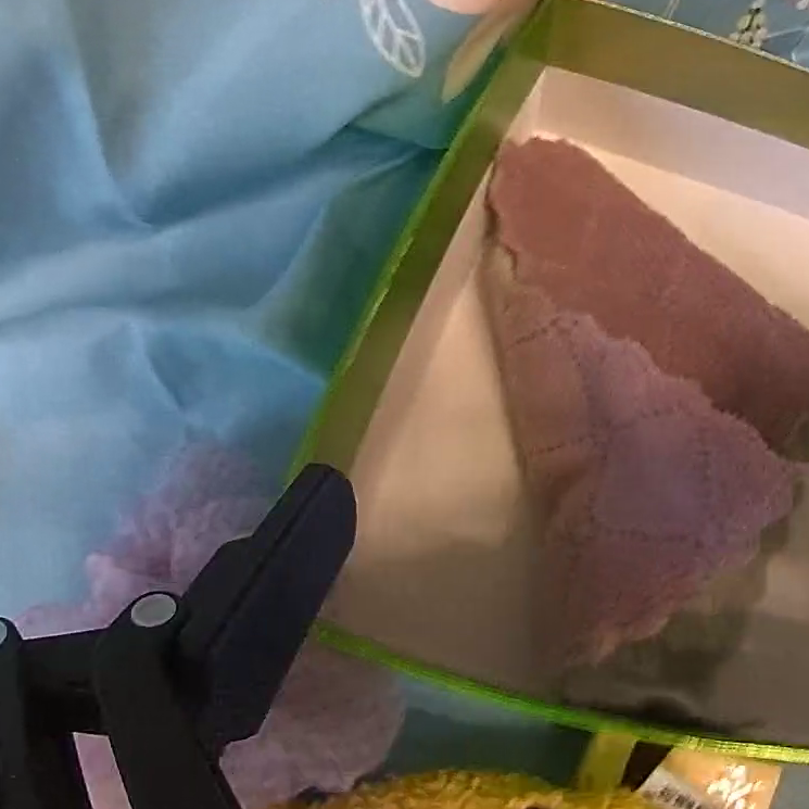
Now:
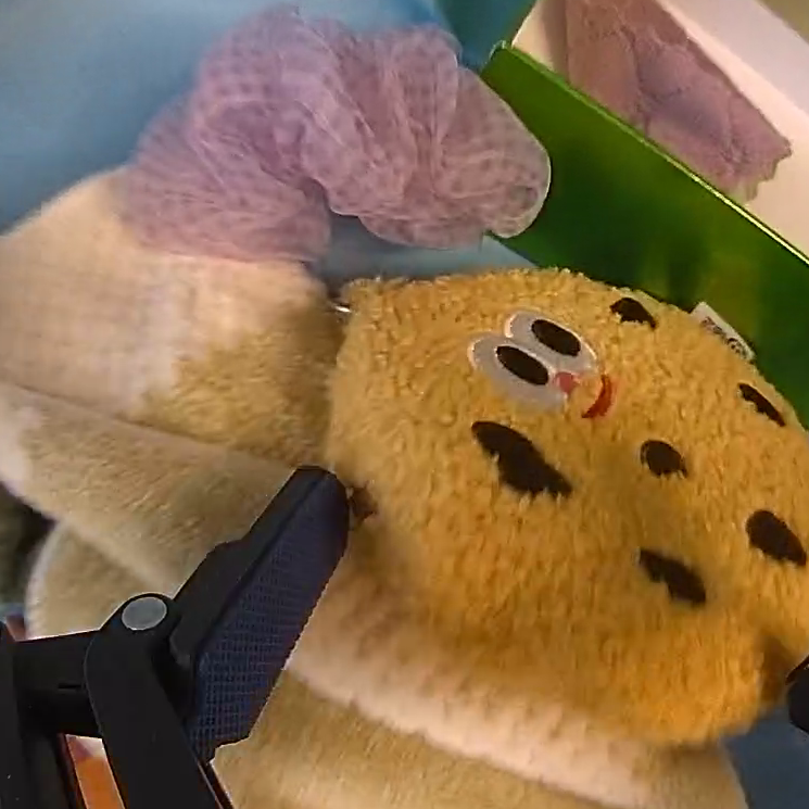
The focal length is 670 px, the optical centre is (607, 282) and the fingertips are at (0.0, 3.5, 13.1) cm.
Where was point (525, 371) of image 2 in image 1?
out of view
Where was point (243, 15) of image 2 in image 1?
[124, 437]
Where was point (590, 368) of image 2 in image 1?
out of view
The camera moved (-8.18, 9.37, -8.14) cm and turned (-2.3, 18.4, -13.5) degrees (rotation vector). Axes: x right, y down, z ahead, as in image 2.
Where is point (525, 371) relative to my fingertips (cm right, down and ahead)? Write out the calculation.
Match in image 1: out of view, so can't triangulate
Depth by eye ≈ 14.1 cm
Right of the camera = (x − centre x) × depth ÷ focal length = (525 − 607) × 14.1 ÷ 670 = -1.7 cm
Down from the camera = (y − centre y) × depth ÷ focal length = (371 − 282) × 14.1 ÷ 670 = 1.9 cm
From the fingertips = (right, down, depth) − fingertips = (-1.7, 1.9, 14.1) − (0.0, 3.5, 13.1) = (-1.7, -1.6, 1.0) cm
Would the fingertips close on that exact spot? maybe
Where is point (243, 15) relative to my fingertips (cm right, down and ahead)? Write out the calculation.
Match in image 1: (124, 437)
Lens distortion: too large to triangulate
Depth by eye ≈ 19.6 cm
Right of the camera ≈ -12.7 cm
Down from the camera ≈ -9.3 cm
From the fingertips = (right, down, depth) − fingertips = (-12.7, -9.3, 19.6) − (0.0, 3.5, 13.1) = (-12.7, -12.8, 6.5) cm
Would the fingertips close on that exact spot? no
